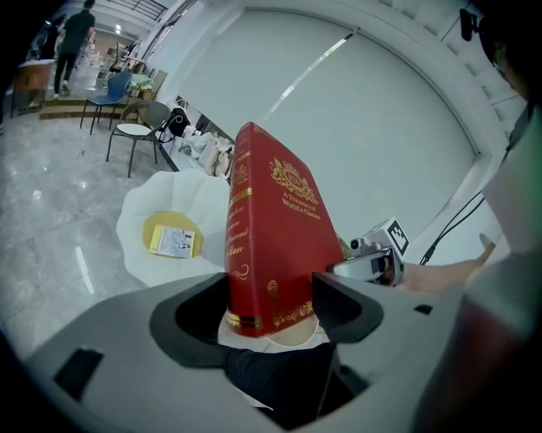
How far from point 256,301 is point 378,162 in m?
1.19

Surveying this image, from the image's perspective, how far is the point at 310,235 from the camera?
12.1 cm

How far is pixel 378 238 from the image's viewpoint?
18.7 centimetres

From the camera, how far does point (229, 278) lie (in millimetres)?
80

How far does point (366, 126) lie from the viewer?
0.74 meters

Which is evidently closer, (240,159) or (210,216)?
(240,159)

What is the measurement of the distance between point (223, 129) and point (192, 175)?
70.0 cm

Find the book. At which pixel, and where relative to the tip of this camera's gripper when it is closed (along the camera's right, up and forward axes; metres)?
[272,244], offset (-0.007, 0.032, -0.016)

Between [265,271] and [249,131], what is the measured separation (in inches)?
5.41

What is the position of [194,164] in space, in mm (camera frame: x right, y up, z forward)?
(-776, 520, 1127)

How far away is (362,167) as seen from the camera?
2.728ft

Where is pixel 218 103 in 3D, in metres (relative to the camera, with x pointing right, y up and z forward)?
(-0.581, 1.252, 1.089)

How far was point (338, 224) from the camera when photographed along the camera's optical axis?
1003mm

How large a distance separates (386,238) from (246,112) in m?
1.42

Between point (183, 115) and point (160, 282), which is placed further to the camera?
point (183, 115)

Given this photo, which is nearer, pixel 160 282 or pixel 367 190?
pixel 160 282

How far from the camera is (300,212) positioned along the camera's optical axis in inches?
4.83

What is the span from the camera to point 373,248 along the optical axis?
7.38 inches
